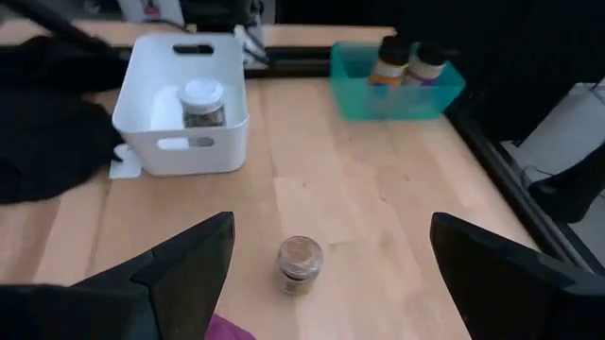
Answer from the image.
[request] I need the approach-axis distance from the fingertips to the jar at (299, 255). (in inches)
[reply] 4.9
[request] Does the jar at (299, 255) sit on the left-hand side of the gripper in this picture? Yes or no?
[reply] Yes
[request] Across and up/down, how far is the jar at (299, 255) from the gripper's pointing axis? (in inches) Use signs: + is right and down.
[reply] [-0.6, 4.1]
